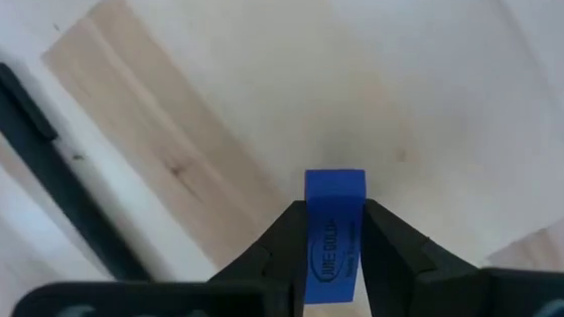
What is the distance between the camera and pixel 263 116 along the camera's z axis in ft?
0.373

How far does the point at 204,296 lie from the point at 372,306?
0.061m

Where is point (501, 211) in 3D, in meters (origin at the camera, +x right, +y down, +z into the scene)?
(0.081, 0.020, 0.117)

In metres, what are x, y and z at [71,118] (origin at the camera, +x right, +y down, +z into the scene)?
(-0.077, -0.015, 0.121)

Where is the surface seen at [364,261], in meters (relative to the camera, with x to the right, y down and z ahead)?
(0.022, 0.027, 0.086)

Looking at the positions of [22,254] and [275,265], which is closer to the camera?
[275,265]

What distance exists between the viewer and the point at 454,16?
9.7 centimetres

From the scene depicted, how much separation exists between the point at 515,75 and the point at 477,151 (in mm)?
27

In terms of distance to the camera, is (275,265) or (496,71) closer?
(275,265)

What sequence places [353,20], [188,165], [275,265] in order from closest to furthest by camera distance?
[275,265] → [353,20] → [188,165]

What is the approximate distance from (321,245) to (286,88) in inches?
2.05

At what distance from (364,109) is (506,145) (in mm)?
51

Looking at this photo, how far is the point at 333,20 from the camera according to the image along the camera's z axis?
101 mm

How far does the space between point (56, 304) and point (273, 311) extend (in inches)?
0.91

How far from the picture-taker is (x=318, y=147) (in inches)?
4.54

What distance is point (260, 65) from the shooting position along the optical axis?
0.354 ft

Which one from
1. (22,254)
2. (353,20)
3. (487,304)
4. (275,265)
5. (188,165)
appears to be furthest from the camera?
(22,254)

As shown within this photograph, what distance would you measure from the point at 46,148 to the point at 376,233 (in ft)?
0.394

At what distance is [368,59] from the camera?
10.4cm

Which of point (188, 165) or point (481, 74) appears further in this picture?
point (188, 165)

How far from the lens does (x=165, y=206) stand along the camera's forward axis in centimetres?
12.9

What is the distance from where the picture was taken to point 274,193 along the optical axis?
0.404 ft

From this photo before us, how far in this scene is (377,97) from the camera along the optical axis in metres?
0.108
